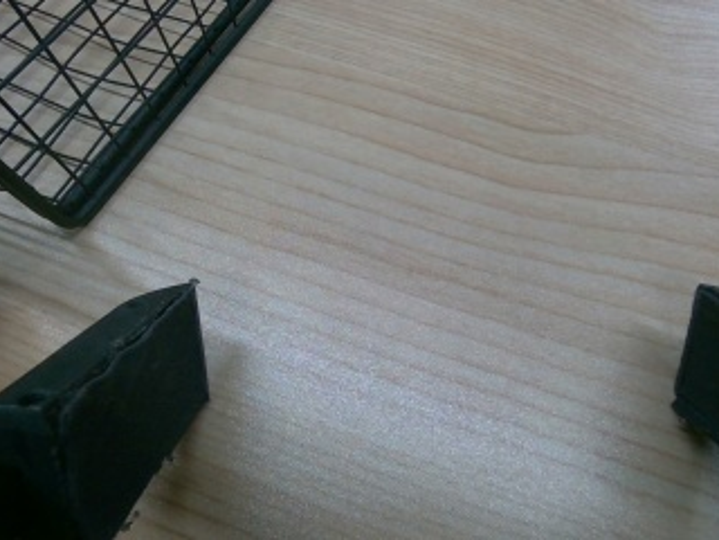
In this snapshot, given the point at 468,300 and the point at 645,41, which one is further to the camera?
the point at 645,41

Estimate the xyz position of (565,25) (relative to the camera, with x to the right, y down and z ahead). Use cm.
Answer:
(6.1, -7.2, 13.9)

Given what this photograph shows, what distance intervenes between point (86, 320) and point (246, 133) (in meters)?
0.058

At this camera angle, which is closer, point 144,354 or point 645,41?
point 144,354

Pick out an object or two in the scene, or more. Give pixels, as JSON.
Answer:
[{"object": "basket", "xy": [57, 102]}]

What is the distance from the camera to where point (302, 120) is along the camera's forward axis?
129 millimetres

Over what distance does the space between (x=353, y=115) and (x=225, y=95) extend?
3.6cm

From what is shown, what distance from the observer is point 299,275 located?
10.8cm

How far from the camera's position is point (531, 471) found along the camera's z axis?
0.284 ft

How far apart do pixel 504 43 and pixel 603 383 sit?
0.098 metres

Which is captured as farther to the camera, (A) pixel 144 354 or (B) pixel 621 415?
(B) pixel 621 415

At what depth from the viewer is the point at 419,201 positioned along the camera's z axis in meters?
0.115

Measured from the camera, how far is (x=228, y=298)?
107 mm

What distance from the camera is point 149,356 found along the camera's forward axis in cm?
7.0

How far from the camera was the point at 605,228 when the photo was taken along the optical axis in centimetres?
10.8

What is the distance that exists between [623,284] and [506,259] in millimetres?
25

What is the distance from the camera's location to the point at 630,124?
0.120 m

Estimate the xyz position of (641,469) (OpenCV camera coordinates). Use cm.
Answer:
(5.2, 3.6, 8.5)
